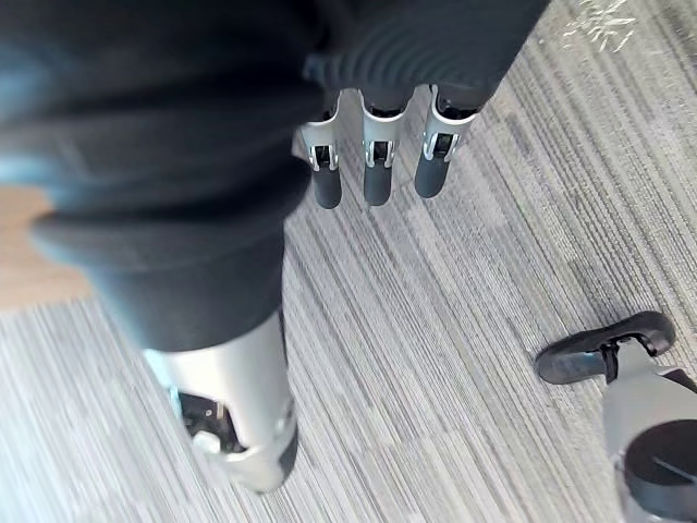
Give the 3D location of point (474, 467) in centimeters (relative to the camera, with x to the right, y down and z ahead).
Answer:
(26.5, 37.7, 64.2)

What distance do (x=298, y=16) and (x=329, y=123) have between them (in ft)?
0.233

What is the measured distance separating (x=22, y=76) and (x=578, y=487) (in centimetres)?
79.6

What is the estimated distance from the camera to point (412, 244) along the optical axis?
61.8 centimetres

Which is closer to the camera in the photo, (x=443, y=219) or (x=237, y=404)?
(x=237, y=404)

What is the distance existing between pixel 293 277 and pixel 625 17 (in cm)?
69.2

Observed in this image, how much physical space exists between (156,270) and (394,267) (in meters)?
0.610

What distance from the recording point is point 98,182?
0.040 meters

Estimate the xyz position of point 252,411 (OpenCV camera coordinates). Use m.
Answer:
(-0.018, 0.029, 0.069)

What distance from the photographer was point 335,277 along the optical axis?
70.8 cm

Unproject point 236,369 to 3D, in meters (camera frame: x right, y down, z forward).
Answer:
(-0.019, 0.018, 0.063)

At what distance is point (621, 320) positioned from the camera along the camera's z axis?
49.6cm

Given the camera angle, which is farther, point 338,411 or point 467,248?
point 338,411

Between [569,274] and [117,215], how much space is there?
613 millimetres

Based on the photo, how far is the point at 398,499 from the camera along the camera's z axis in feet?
2.422

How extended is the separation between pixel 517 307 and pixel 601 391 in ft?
0.587

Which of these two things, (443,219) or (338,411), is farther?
(338,411)

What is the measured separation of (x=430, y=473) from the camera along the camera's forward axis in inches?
27.06

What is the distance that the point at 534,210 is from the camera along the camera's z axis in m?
0.521

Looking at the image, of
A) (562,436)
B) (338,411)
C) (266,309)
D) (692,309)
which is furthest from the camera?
(338,411)

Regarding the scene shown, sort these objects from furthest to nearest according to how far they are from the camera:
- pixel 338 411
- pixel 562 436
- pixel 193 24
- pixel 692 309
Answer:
pixel 338 411 > pixel 562 436 > pixel 692 309 > pixel 193 24

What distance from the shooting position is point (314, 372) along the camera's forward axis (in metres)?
0.787

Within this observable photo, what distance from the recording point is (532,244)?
1.740 feet
